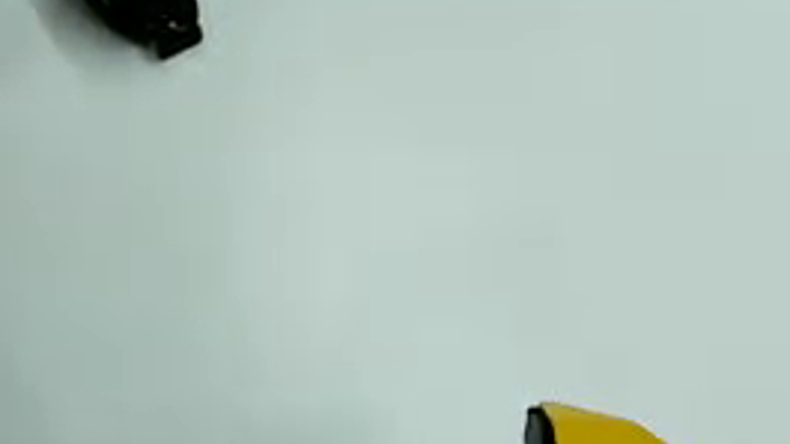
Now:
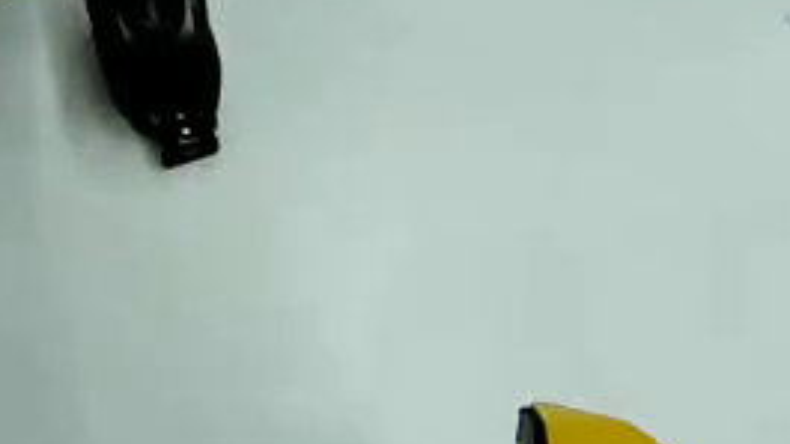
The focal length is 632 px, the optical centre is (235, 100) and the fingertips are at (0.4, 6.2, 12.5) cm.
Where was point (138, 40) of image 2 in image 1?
out of view
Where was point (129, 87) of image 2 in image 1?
[117, 1]
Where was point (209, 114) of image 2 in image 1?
[191, 7]
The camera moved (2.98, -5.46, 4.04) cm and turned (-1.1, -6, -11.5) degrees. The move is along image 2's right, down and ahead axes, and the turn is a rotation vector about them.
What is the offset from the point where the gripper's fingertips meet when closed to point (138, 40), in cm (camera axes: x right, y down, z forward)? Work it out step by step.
Match in image 1: out of view, so can't triangulate
Depth by eye ≈ 24.0 cm
Right of the camera = (x - centre x) · depth / focal length = (138 - 235) · 24.0 / 632 = -3.7 cm
Down from the camera = (y - centre y) · depth / focal length = (40 - 100) · 24.0 / 632 = -2.3 cm
Offset = (right, down, depth) - fingertips = (-3.7, -2.3, 24.0) - (0.4, 6.2, 12.5) = (-4.1, -8.5, 11.5) cm
Between the fingers? no
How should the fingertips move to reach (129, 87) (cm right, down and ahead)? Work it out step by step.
Match in image 1: (117, 1)
Lens distortion: small
Corrected for the turn = (117, 1) rotated by (1.1, 6, 11.5) degrees = (207, -25)
Disparity in y = -25 - 87 = -112 px
Pixels from centre = -25 - 100 = -125 px
Depth = (focal length · move down - pixels from centre · move ahead) / disparity = (632 · (-5.46) - (-125) · 4.04) / (-112) = (-3450.72 - (-505)) / (-112) = -2945.72 / (-112) = 26.3 cm
Right of the camera = (x - centre x) · depth / focal length = (129 - 235) · 26.3 / 632 = -4.4 cm
Down from the camera = (y - centre y) · depth / focal length = (87 - 100) · 26.3 / 632 = -0.5 cm
Offset = (right, down, depth) - fingertips = (-4.4, -0.5, 26.3) - (0.4, 6.2, 12.5) = (-4.8, -6.7, 13.8) cm
Between the fingers? no
